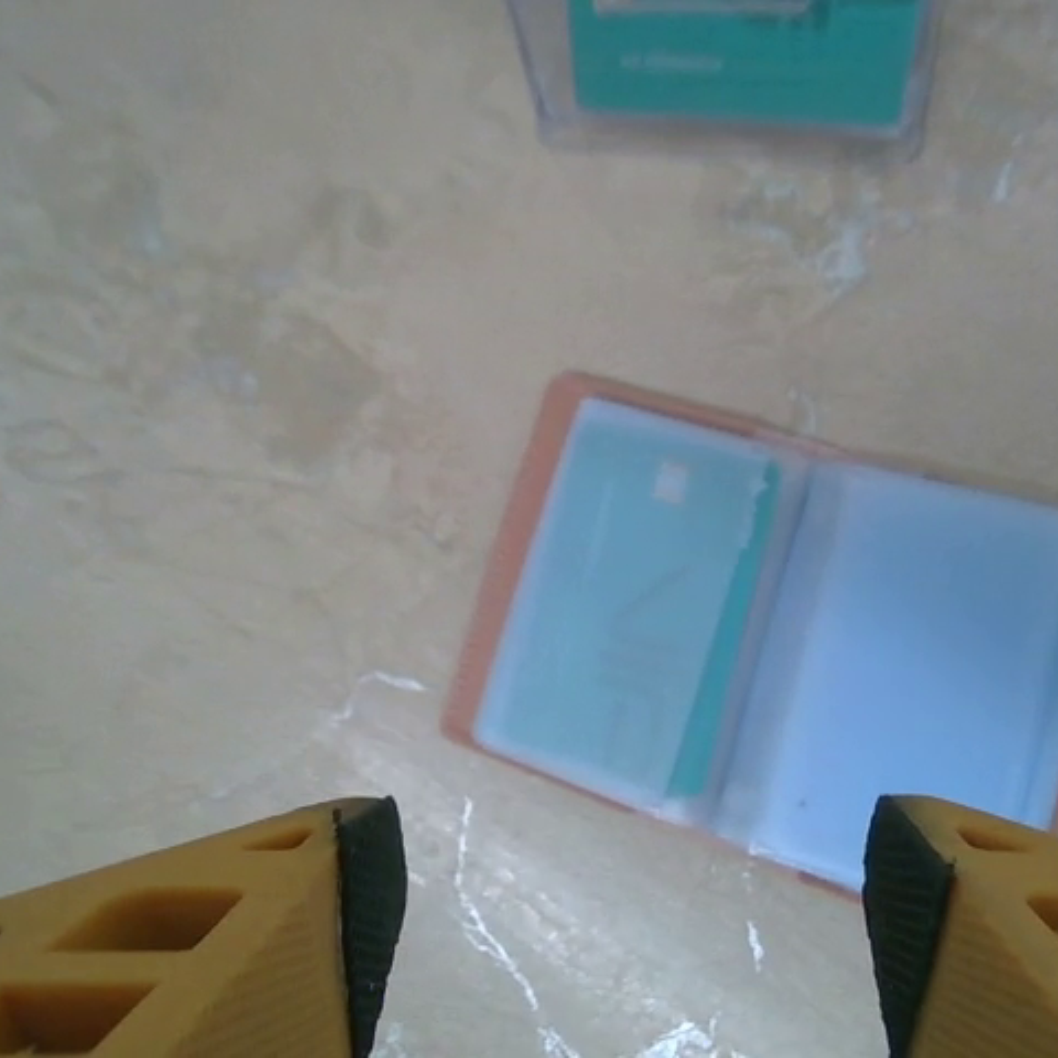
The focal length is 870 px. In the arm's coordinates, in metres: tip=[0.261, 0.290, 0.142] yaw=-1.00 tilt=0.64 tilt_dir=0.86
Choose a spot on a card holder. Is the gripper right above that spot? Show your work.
Card holder: pixel (748, 629)
Going straight down, the gripper lands at: (743, 733)
Error right in the image: about 0.002 m
Error up in the image: about 0.025 m
Image right, in the arm's axes = (cos(yaw), sin(yaw)) = (cos(-1.00), sin(-1.00)) = (0.540, -0.841)
Image up, in the arm's axes = (-sin(yaw), cos(yaw)) = (0.841, 0.540)
Move = error right * image right + error up * image up = 0.002 * (0.540, -0.841) + 0.025 * (0.841, 0.540) = (0.022, 0.012) m
New position = tip + move = (0.261, 0.290) + (0.022, 0.012) = (0.283, 0.302) m
Length of the move = sqrt(0.022^2 + 0.012^2) = 0.025 m
Lined up (within 0.02 m)? 0.025 >= 0.02, so no
